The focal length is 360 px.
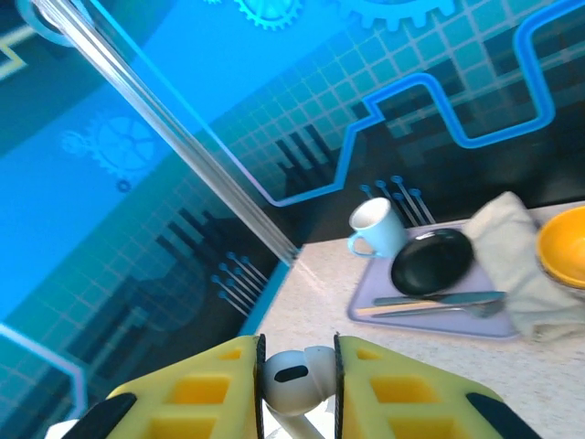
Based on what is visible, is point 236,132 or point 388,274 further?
point 236,132

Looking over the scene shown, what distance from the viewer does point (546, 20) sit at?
1.365 ft

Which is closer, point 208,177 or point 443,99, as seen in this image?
point 443,99

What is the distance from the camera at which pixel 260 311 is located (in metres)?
0.902

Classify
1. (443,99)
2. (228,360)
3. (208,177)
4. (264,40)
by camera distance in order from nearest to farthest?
1. (228,360)
2. (443,99)
3. (264,40)
4. (208,177)

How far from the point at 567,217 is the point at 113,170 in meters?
0.792

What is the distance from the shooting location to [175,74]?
739 mm

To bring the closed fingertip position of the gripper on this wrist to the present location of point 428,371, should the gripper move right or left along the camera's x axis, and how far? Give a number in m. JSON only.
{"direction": "right", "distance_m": 0.025}

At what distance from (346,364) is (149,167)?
0.820m

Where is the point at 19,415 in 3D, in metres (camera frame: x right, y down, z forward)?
(-0.450, 0.316, 0.583)

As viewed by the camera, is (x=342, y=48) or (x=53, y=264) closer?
(x=342, y=48)

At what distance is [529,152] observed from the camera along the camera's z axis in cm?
53.3

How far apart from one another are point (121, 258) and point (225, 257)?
24.9cm

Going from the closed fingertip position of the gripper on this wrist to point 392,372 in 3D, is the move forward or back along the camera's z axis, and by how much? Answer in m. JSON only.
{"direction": "back", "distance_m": 0.023}

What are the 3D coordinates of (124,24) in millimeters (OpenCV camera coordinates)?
(-335, -394, 702)

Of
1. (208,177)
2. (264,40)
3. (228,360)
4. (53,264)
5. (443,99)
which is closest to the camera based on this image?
(228,360)

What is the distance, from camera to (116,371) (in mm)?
690

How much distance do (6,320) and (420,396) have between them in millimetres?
740

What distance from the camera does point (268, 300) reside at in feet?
3.021

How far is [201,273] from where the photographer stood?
84.7cm

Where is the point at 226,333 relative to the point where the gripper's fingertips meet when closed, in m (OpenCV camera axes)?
(-0.165, 0.233, 0.774)

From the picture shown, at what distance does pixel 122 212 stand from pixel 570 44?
78.7 cm

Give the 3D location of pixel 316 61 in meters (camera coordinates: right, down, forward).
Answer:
(0.037, -0.264, 0.582)

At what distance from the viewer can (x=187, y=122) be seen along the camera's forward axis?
2.728ft

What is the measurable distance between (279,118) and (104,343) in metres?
0.552

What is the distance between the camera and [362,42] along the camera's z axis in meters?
0.527

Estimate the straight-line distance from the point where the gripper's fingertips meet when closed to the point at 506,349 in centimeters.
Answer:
47.5
